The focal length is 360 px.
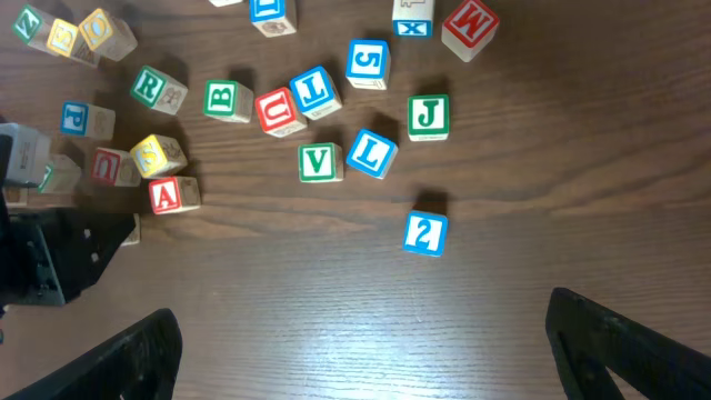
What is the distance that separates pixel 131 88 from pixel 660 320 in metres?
0.476

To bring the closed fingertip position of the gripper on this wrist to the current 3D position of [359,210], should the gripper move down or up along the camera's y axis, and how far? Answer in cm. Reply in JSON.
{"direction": "up", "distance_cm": 2.4}

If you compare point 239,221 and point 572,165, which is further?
point 239,221

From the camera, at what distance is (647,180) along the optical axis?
0.268m

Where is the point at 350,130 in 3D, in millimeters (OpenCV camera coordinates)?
(-1, -59, 314)

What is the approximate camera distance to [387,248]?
1.014ft

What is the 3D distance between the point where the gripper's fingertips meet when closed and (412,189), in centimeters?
22.0

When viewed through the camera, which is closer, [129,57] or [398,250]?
[398,250]

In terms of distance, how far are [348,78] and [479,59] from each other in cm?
10.8

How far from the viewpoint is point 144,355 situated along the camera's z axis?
80mm

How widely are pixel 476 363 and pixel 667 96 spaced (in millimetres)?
252

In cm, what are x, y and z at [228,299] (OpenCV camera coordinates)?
(-11.7, 9.6, 34.1)

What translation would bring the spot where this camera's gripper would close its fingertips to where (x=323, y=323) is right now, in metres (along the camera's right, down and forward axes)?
(-0.025, 0.077, 0.227)

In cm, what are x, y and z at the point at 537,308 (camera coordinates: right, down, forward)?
(14.7, 8.8, 28.5)

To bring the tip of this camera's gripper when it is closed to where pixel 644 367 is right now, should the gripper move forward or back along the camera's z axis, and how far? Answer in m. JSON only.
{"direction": "back", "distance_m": 0.031}

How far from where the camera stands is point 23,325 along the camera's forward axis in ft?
1.286

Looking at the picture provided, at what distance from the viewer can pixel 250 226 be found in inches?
13.18

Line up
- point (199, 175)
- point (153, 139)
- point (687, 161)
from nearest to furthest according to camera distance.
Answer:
point (687, 161) → point (153, 139) → point (199, 175)

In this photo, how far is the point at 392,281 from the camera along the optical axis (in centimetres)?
30.8

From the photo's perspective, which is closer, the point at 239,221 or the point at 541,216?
the point at 541,216

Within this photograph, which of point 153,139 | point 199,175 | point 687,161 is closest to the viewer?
point 687,161

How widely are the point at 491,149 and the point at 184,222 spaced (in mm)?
288

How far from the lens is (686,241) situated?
0.263 meters

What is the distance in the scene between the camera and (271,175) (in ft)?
1.083

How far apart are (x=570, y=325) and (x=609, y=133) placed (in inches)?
9.85

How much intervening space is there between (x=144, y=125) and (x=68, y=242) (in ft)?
0.471

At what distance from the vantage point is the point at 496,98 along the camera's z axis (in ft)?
0.950
